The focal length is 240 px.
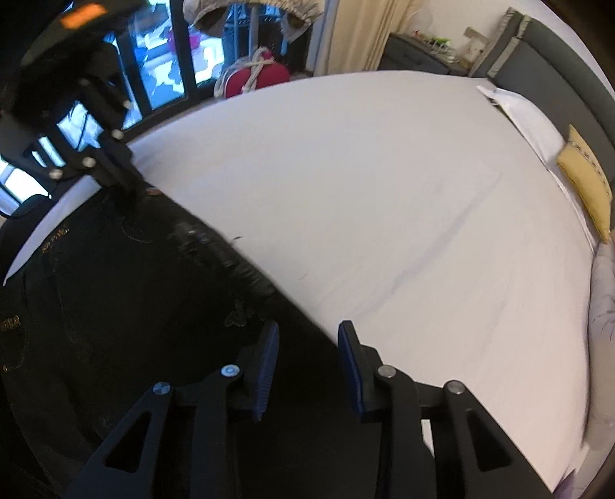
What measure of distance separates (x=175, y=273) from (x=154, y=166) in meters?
0.152

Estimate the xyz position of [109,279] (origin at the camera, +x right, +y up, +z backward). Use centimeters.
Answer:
(-16.7, -1.4, -14.5)

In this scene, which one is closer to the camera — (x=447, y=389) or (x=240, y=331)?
(x=447, y=389)

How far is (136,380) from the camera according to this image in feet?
0.403

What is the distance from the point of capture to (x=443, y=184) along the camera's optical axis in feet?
0.860

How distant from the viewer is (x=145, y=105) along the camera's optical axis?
2.525ft

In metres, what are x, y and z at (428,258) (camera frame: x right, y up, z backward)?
(0.121, 0.004, -0.218)

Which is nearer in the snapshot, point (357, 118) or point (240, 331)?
point (240, 331)

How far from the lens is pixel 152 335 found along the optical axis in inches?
5.44

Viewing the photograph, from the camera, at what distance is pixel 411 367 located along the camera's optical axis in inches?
7.01

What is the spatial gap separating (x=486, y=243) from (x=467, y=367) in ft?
0.519

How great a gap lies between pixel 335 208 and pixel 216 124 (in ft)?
0.622

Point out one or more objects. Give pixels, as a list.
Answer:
- yellow rectangular cushion (588, 184)
- white pillow (534, 119)

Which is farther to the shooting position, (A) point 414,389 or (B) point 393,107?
(B) point 393,107

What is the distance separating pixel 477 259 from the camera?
229mm

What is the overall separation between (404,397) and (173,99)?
1430mm

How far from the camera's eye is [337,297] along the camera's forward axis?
0.192m

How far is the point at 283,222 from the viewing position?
0.685 feet
